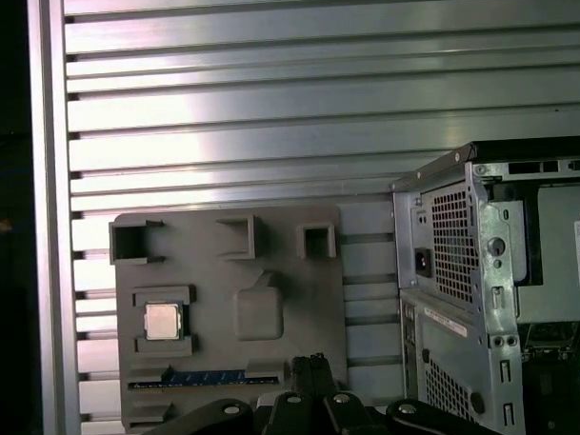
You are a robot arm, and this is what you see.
Prompt: From where this photo was taken, how far away is the cpu @ (162,321)?
Options: 34.8 centimetres | 19.8 centimetres
Response: 34.8 centimetres

Prompt: Can you tell how far pixel (166,107) is from the camera?
Options: 53.0 centimetres | 37.8 centimetres
Response: 37.8 centimetres

Prompt: Please report the distance between the lens and pixel (575,296).
Options: 9.9 centimetres | 44.0 centimetres | 20.9 centimetres
Response: 20.9 centimetres

Prompt: Looking at this photo, what's the depth of pixel (171,232)?
Options: 6.1 centimetres | 11.1 centimetres | 20.1 centimetres | 36.6 centimetres
Response: 36.6 centimetres

Prompt: Give me the direct distance from pixel (171,232) to the cpu @ (162,321).
Options: 8.4 centimetres | 14.6 centimetres
Response: 8.4 centimetres

Prompt: Which of pixel (427,365) and pixel (249,189) is the camera farther from?
Options: pixel (427,365) | pixel (249,189)
Response: pixel (249,189)

Prompt: How far away does pixel (341,329) sit from the point where this was shot?
Options: 19.4 centimetres | 36.1 centimetres | 67.2 centimetres
Response: 36.1 centimetres

